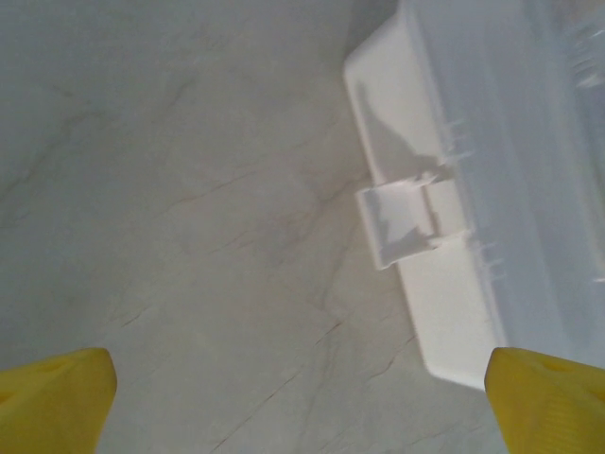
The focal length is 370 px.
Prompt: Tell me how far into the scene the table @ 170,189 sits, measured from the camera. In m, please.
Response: 0.197 m

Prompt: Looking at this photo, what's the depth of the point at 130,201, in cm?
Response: 18.6 cm

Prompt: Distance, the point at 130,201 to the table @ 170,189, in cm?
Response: 2.1 cm

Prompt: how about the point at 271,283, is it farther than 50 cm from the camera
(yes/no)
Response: no

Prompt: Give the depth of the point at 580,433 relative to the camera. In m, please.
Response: 0.064 m

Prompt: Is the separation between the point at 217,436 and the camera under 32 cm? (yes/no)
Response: yes

